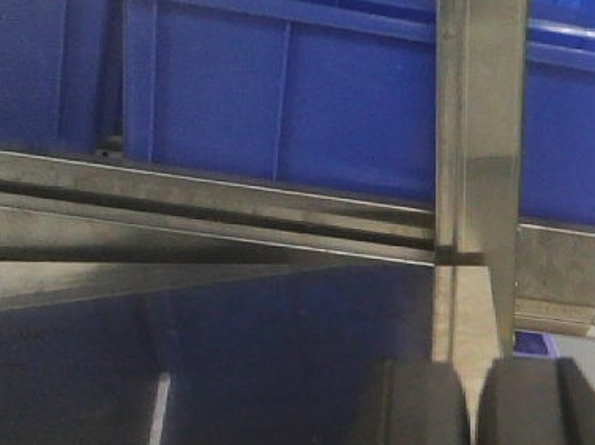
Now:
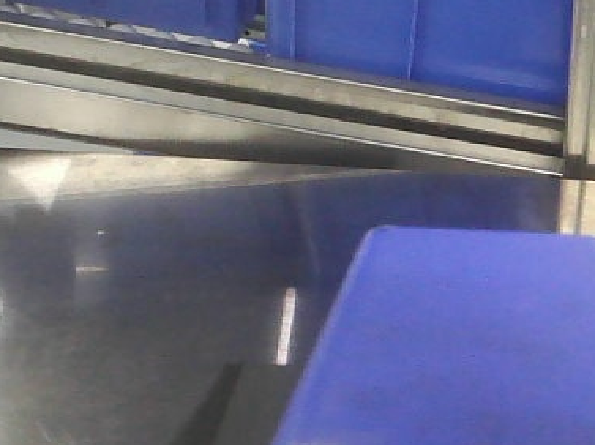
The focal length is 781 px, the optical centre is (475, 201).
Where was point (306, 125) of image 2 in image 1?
[165, 224]
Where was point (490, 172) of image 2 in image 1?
[361, 264]
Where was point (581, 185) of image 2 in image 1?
[453, 269]
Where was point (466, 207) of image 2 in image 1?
[333, 293]
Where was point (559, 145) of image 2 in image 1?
[430, 240]
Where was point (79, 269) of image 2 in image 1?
out of view
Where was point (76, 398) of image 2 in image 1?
out of view
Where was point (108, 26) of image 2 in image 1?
out of view
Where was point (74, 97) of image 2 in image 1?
out of view
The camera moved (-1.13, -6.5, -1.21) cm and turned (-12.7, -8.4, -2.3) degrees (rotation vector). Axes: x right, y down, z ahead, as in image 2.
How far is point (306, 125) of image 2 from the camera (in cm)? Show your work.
Same point in image 1: (165, 224)
Lens distortion: small
Without the rotation = (165, 224) rotated by (12.7, 8.4, 2.3) degrees = (290, 42)
Disparity in y = 42 - 125 = -83 px
Pixels from centre = 42 - 201 = -159 px
Depth = (focal length * move down - pixels from centre * move ahead) / disparity = (781 * (-6.5) - (-159) * (-1.21)) / (-83) = (-5076.5 - 192.39) / (-83) = -5268.89 / (-83) = 63.5 cm
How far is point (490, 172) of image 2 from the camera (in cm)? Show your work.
Same point in image 1: (361, 264)
Lens distortion: small
Without the rotation = (361, 264) rotated by (12.7, 8.4, 2.3) degrees = (477, 88)
Disparity in y = 88 - 172 = -84 px
Pixels from centre = 88 - 201 = -113 px
Depth = (focal length * move down - pixels from centre * move ahead) / disparity = (781 * (-6.5) - (-113) * (-1.21)) / (-84) = (-5076.5 - 136.73) / (-84) = -5213.23 / (-84) = 62.1 cm
